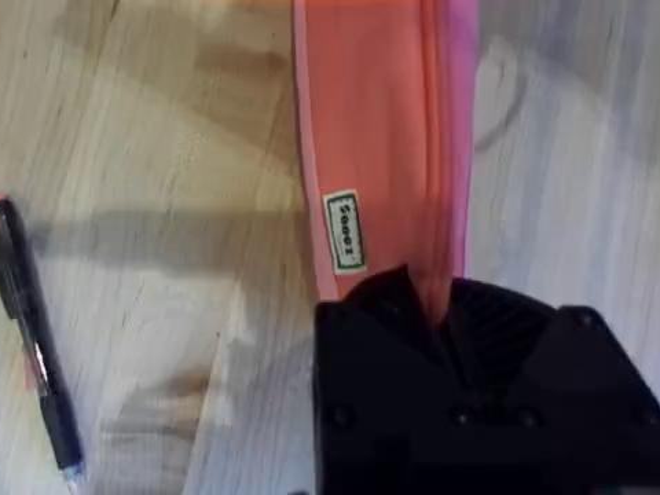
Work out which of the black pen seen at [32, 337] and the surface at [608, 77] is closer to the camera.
The black pen seen at [32, 337], I think.
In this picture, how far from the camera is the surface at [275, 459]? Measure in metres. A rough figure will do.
Looks like 0.25 metres.
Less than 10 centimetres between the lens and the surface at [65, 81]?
no
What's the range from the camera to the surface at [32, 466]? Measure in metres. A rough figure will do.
Somewhere near 0.23 metres.
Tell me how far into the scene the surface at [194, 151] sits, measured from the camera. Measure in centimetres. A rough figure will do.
Maybe 25 centimetres.
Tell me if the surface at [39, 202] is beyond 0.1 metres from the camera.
yes
